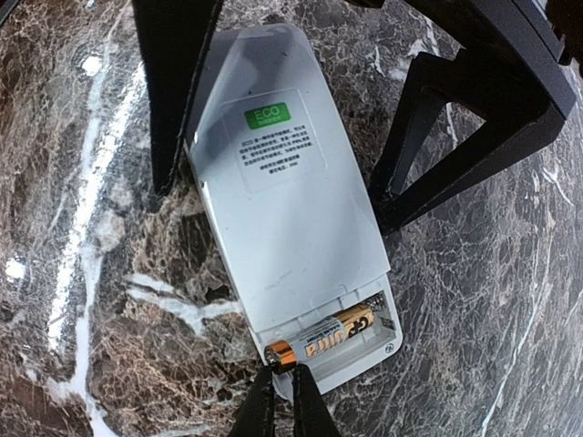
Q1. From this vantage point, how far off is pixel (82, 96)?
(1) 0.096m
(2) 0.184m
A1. (1)

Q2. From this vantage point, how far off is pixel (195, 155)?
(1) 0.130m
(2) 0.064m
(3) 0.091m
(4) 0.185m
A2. (3)

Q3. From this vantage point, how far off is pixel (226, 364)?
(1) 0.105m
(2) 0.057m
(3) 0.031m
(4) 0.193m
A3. (1)

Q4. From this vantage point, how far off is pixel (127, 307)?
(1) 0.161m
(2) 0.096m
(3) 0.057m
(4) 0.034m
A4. (2)

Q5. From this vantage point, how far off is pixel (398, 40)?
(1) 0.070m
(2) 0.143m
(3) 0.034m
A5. (2)

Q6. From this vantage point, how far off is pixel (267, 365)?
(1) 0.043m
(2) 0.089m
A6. (2)

